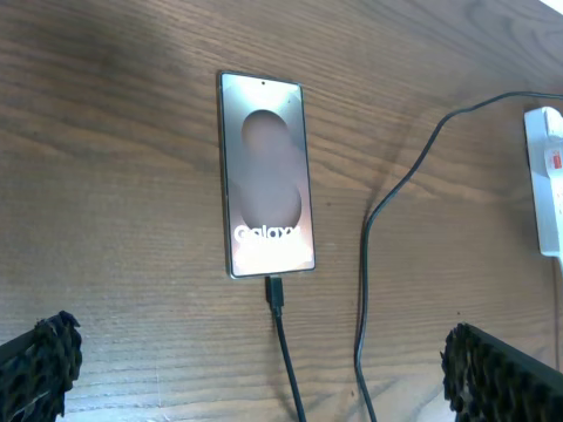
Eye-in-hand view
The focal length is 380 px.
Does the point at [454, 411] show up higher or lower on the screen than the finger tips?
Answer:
In the frame, the point at [454, 411] appears lower than the finger tips.
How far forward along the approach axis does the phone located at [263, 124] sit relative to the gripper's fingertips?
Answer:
Estimated 24.1 cm.
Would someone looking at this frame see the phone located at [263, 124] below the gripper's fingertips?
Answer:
No.
